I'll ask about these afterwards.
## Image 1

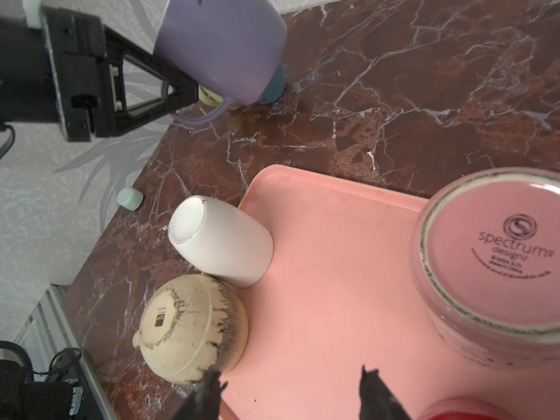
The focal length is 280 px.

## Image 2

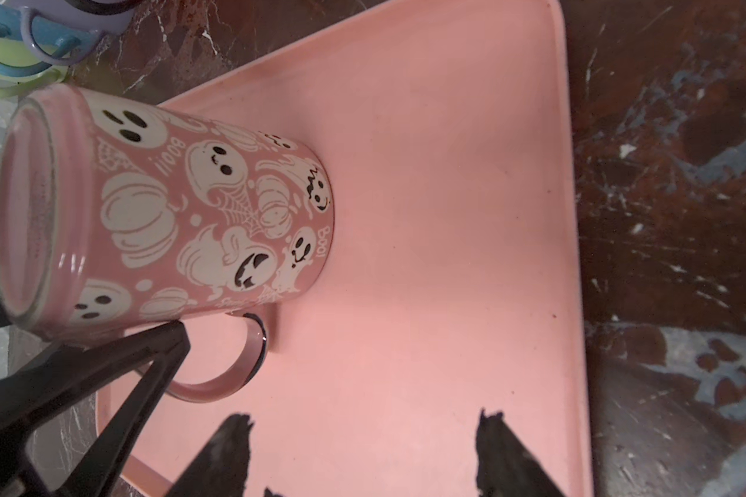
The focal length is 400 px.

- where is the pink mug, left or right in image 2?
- left
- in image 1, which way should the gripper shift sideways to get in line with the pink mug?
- right
